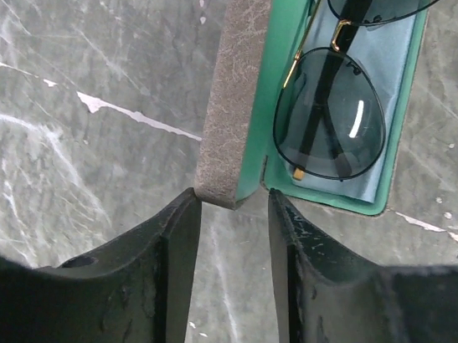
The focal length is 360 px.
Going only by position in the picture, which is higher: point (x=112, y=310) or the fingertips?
the fingertips
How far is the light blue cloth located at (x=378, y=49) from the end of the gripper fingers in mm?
110
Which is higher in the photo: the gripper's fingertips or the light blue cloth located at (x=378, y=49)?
the light blue cloth located at (x=378, y=49)
